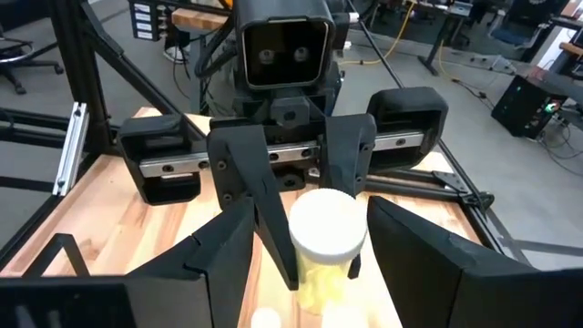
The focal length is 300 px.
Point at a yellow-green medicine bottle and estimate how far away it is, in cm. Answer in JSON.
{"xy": [326, 213], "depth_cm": 9.8}
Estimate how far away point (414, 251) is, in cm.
7.6
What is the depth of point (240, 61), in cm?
15.7
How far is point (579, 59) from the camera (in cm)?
262.9
